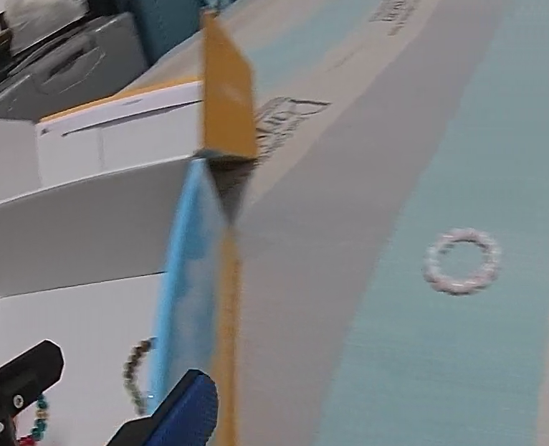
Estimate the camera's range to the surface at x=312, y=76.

The camera is 72.4 centimeters from the surface at x=312, y=76.

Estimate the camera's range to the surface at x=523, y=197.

The camera is 39.5 centimeters from the surface at x=523, y=197.

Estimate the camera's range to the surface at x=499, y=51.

The camera is 68.4 centimeters from the surface at x=499, y=51.

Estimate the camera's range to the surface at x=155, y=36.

The camera is 103.5 centimeters from the surface at x=155, y=36.

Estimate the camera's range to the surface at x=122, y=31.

The camera is 95.4 centimeters from the surface at x=122, y=31.

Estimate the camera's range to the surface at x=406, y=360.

The camera is 29.4 centimeters from the surface at x=406, y=360.

